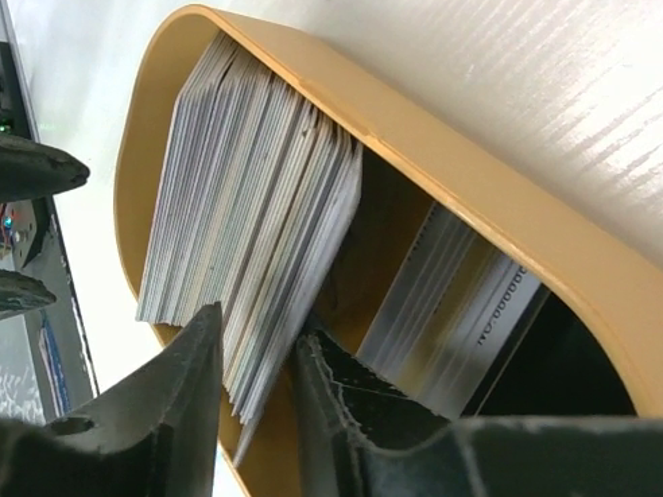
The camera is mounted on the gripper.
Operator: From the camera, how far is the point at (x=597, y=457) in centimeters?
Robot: 3.5
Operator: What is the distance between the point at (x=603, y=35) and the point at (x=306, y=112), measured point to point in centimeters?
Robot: 6.3
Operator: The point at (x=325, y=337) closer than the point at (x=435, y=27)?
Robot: yes
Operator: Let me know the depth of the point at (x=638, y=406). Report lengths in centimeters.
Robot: 8.2
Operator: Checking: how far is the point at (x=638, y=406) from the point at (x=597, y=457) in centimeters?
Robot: 5.4
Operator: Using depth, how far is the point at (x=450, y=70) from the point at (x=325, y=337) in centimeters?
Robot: 8.0
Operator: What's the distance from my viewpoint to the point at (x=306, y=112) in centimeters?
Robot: 13.4
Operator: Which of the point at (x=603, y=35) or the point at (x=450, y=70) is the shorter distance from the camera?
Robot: point at (x=603, y=35)
